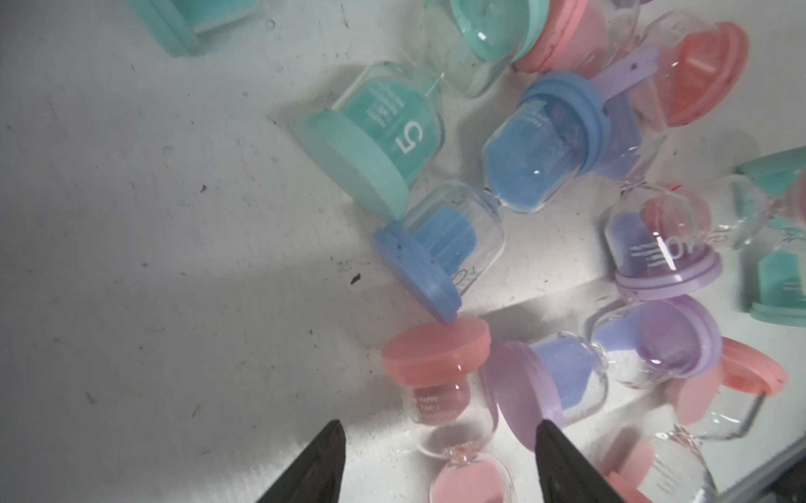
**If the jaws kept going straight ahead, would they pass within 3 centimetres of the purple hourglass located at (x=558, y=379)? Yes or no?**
no

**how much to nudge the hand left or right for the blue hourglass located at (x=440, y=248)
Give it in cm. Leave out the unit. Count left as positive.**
-0.8

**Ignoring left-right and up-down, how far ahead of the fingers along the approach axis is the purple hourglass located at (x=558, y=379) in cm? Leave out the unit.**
2.0

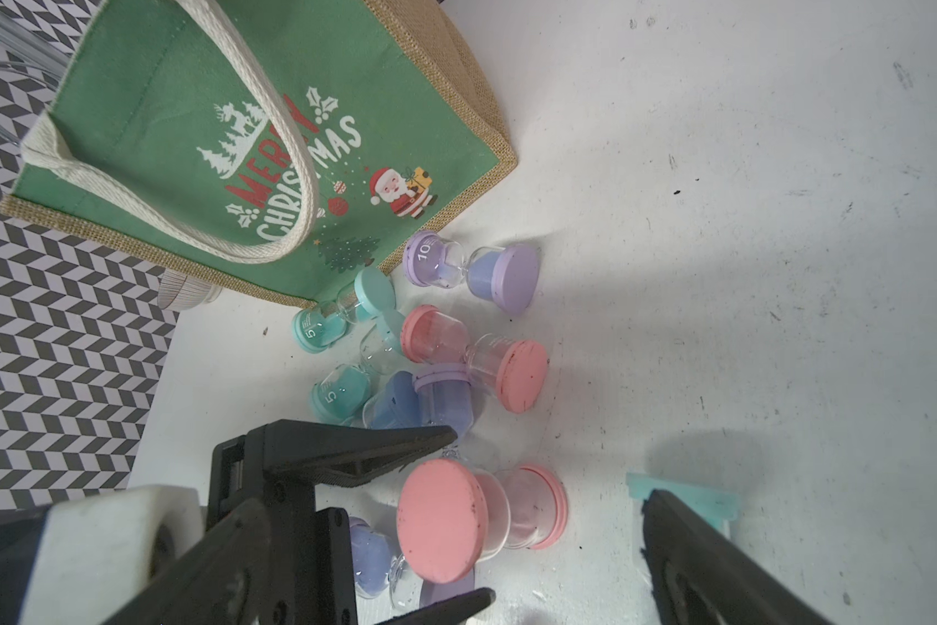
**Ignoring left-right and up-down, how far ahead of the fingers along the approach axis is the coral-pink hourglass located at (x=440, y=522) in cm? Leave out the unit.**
3.9

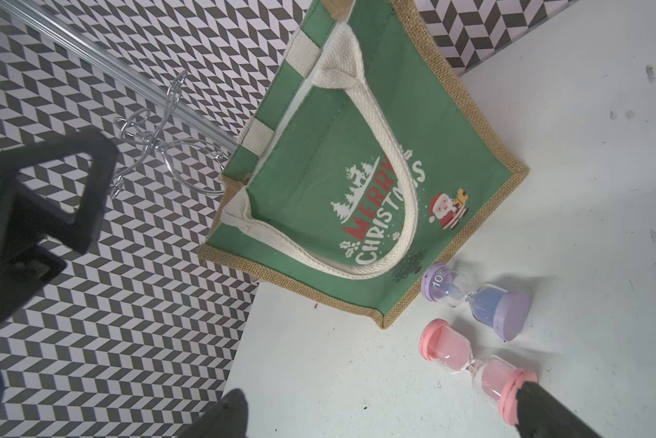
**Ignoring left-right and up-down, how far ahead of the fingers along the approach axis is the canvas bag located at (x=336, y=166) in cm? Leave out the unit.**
15.9

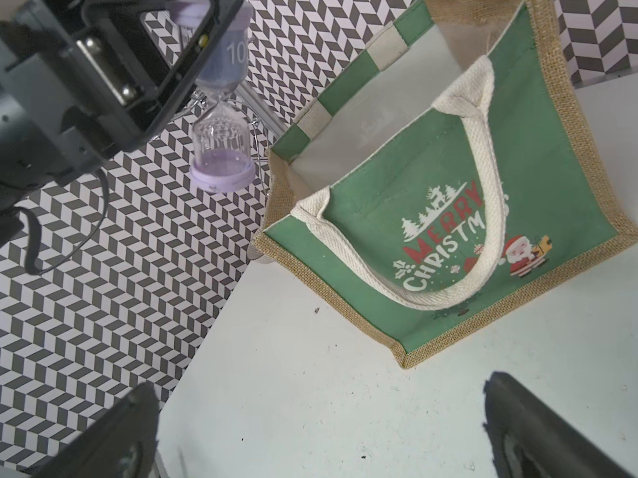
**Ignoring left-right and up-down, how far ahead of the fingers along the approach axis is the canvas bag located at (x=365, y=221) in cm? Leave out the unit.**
15.2

